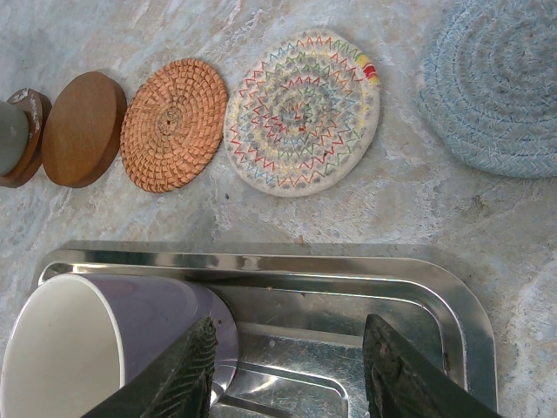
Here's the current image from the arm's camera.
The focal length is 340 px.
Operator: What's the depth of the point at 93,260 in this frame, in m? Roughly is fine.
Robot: 0.27 meters
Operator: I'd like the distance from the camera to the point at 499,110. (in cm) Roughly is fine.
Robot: 16 centimeters
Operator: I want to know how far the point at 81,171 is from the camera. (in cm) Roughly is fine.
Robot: 29 centimeters
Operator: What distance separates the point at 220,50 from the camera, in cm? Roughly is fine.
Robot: 26 centimeters
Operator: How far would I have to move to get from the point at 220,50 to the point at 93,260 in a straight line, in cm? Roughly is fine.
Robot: 19 centimeters
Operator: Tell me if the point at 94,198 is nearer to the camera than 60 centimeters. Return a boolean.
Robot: True
